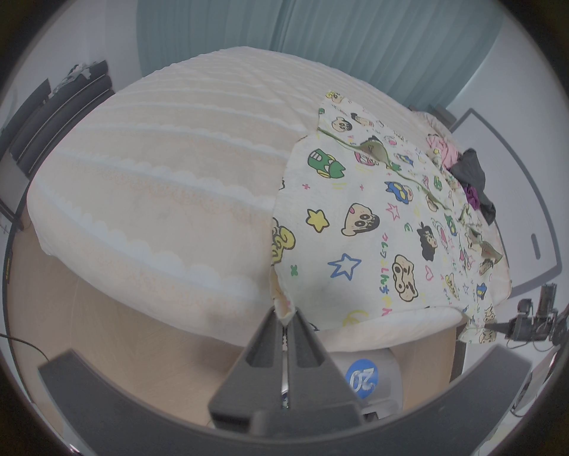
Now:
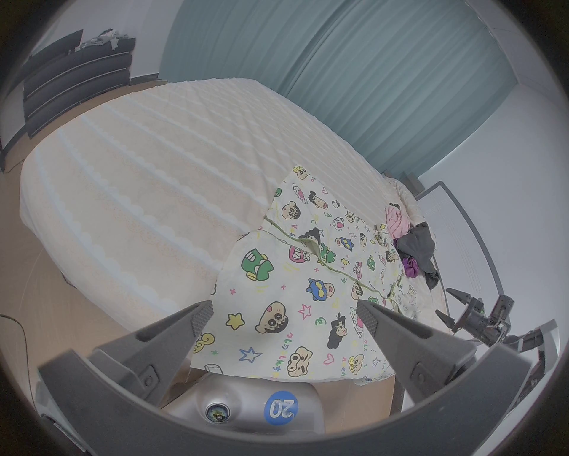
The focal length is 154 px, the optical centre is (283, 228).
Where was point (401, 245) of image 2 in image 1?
[456, 173]
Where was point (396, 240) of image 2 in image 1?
[448, 169]
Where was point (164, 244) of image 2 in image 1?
[183, 191]
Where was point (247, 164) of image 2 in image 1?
[266, 99]
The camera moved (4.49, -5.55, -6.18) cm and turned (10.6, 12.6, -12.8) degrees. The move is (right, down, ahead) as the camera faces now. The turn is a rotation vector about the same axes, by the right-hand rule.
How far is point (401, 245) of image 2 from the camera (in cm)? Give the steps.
In image 1: (456, 173)
Lens distortion: too large to triangulate
Depth: about 51.0 cm
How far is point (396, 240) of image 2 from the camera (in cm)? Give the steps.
In image 1: (448, 169)
Lens distortion: too large to triangulate
Depth: about 57.3 cm
